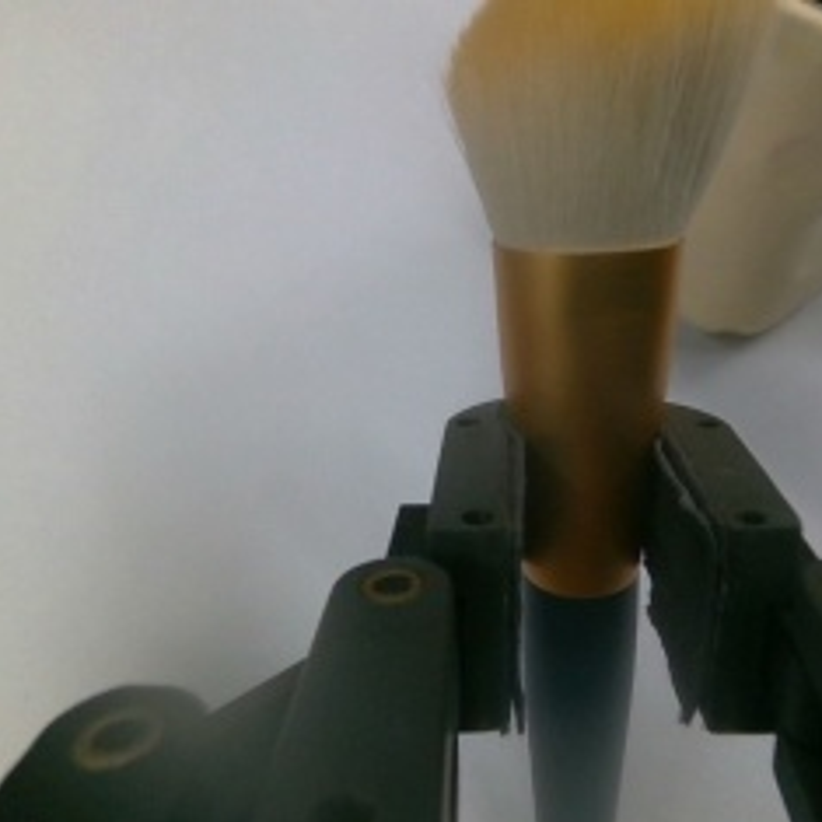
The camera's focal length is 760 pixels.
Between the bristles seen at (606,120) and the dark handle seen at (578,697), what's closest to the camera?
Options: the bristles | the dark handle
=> the bristles
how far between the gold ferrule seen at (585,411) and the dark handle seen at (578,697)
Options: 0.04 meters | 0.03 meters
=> 0.04 meters
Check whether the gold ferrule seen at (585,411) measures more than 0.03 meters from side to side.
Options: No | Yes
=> No
